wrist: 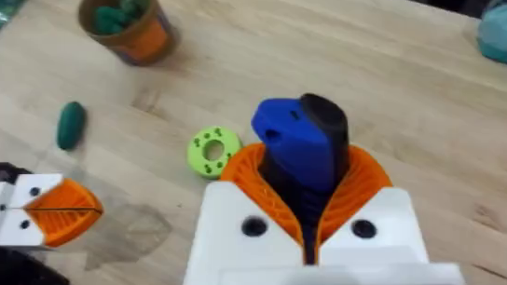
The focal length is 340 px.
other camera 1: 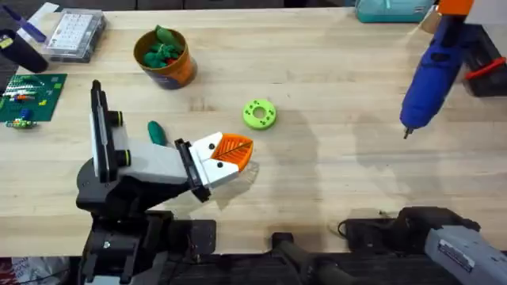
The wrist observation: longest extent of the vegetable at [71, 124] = 90 millimetres
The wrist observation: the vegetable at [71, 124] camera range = 597 millimetres
